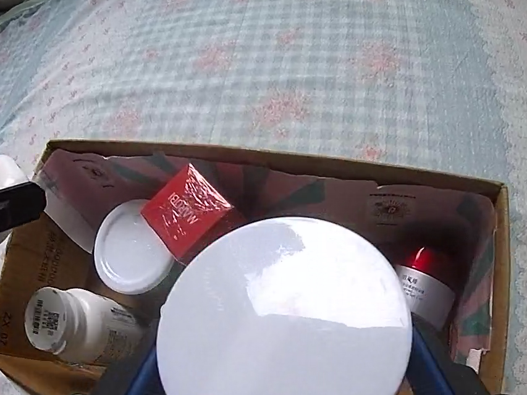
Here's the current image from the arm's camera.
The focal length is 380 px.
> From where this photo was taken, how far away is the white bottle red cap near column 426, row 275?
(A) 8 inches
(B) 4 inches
(A)
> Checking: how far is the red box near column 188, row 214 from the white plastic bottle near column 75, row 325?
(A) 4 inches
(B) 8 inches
(A)
